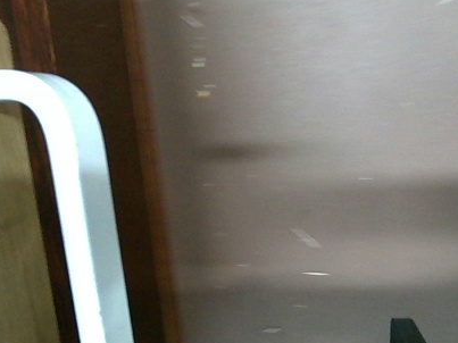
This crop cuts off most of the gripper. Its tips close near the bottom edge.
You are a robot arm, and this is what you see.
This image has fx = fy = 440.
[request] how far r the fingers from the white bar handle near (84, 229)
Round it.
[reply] 0.08 m.
